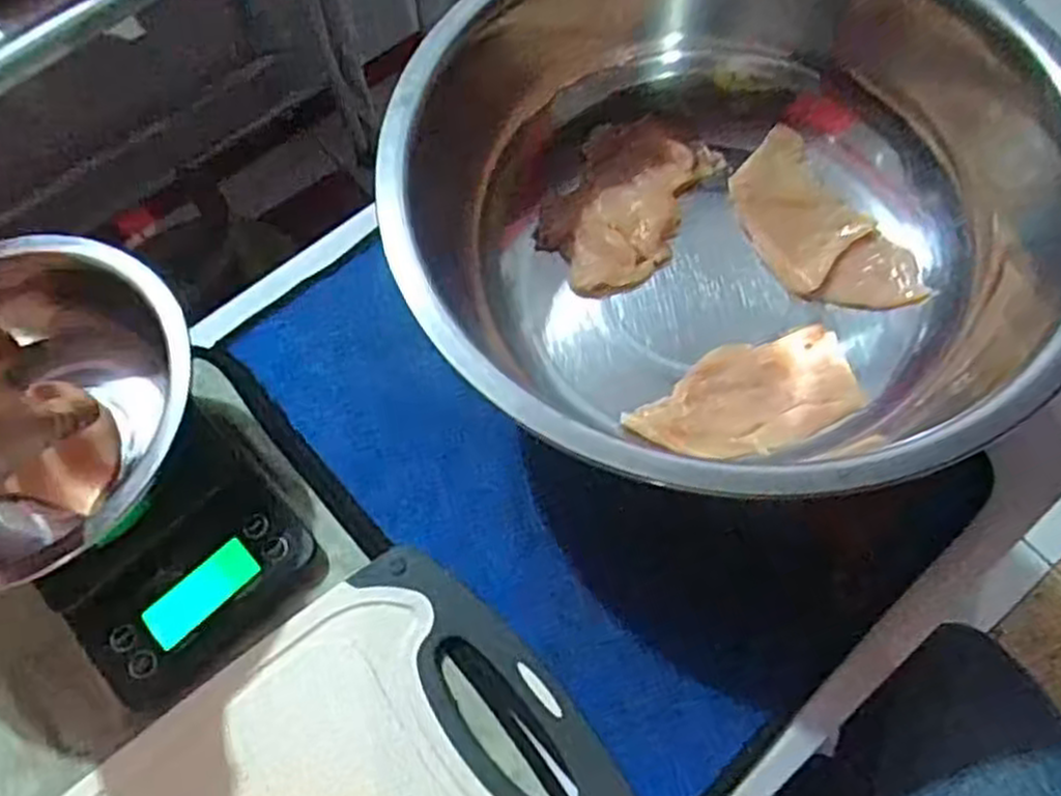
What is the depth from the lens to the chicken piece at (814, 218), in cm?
51.9
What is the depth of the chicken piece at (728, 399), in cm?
47.6
